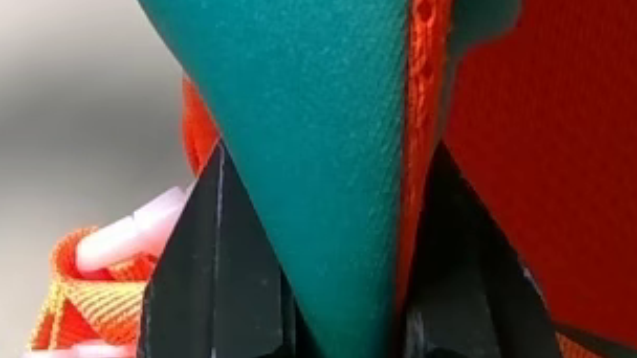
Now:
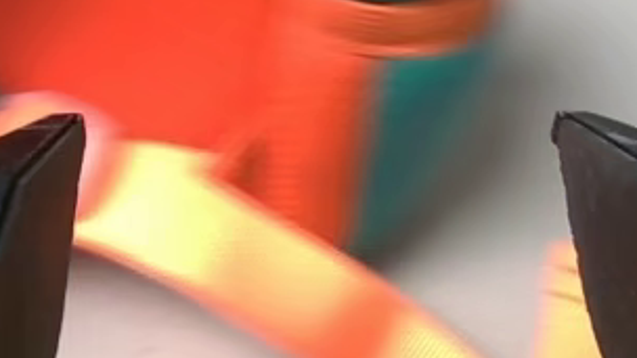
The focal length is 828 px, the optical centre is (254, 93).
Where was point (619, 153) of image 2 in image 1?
on the gripper
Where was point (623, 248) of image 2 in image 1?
on the gripper
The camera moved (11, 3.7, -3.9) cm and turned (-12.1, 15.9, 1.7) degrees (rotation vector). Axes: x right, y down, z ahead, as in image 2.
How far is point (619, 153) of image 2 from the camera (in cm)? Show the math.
In image 1: it moves with the camera, so can't triangulate
Depth by eye ≈ 10.1 cm
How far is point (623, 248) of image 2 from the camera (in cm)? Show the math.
In image 1: it moves with the camera, so can't triangulate
Depth by eye ≈ 9.9 cm
